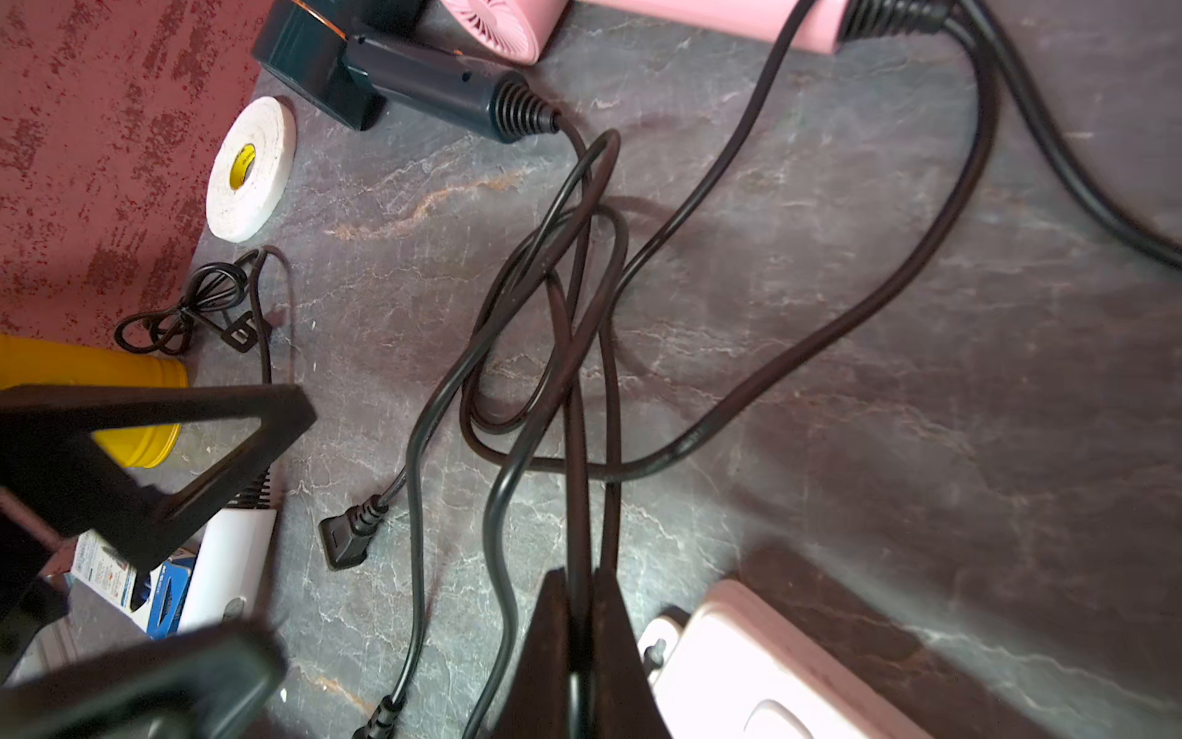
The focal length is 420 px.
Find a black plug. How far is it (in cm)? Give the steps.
Location: (346, 532)
Opposite edges: (346, 511), (366, 553)
Span in the image = sqrt((366 - 346)^2 + (553 - 511)^2) = 47 px
Actual span: about 2.4 cm
Depth = focal length * actual span / span in the image = 420 * 2.4 / 47 = 21.4 cm
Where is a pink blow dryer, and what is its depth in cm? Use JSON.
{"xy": [511, 26], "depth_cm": 20.7}
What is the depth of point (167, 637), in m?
0.065
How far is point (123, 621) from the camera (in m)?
0.340
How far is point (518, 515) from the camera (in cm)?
19.0
